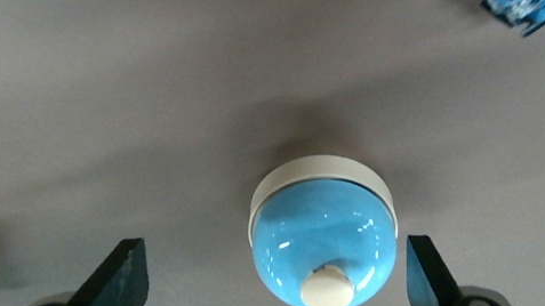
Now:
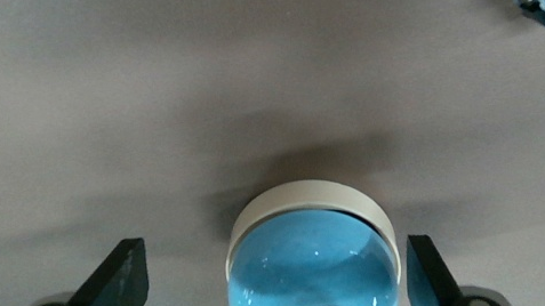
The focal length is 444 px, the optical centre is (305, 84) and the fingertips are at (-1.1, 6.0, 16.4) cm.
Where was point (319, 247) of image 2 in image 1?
[327, 211]
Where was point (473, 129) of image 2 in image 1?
[449, 107]
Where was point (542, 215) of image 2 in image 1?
[512, 176]
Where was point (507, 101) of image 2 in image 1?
[477, 81]
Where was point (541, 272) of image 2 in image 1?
[515, 225]
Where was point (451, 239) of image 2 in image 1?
[436, 200]
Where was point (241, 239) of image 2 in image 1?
[261, 206]
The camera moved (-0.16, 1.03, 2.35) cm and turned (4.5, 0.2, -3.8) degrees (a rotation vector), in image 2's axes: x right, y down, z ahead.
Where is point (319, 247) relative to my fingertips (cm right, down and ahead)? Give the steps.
In image 1: (327, 211)
Lens distortion: small
Without the rotation = (327, 211) rotated by (-4.5, -0.2, 3.8) degrees = (316, 251)
Disparity in y = 251 − 247 = 4 px, too small to triangulate
Depth by eye ≈ 13.7 cm
Right of the camera = (x − centre x) × depth ÷ focal length = (319 − 305) × 13.7 ÷ 444 = 0.4 cm
Down from the camera = (y − centre y) × depth ÷ focal length = (247 − 84) × 13.7 ÷ 444 = 5.0 cm
Offset = (right, down, depth) − fingertips = (0.4, 5.0, 13.7) − (-1.1, 6.0, 16.4) = (1.5, -1.0, -2.7) cm
Between the fingers? maybe
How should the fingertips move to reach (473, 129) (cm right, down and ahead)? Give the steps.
In image 1: (449, 107)
Lens distortion: small
Without the rotation = (449, 107) rotated by (-4.5, -0.2, 3.8) degrees = (445, 152)
Disparity in x = 445 − 473 = -28 px
Pixels from centre = 445 − 305 = 140 px
Depth = (focal length × move right − pixels from centre × move ahead) ÷ disparity = (444 × (-0.16) − 140 × 2.35) ÷ (-28) = (-71.04 − 329) ÷ (-28) = -400.04 ÷ (-28) = 14.3 cm
Right of the camera = (x − centre x) × depth ÷ focal length = (473 − 305) × 14.3 ÷ 444 = 5.4 cm
Down from the camera = (y − centre y) × depth ÷ focal length = (129 − 84) × 14.3 ÷ 444 = 1.4 cm
Offset = (right, down, depth) − fingertips = (5.4, 1.4, 14.3) − (-1.1, 6.0, 16.4) = (6.5, -4.6, -2.1) cm
Between the fingers? no
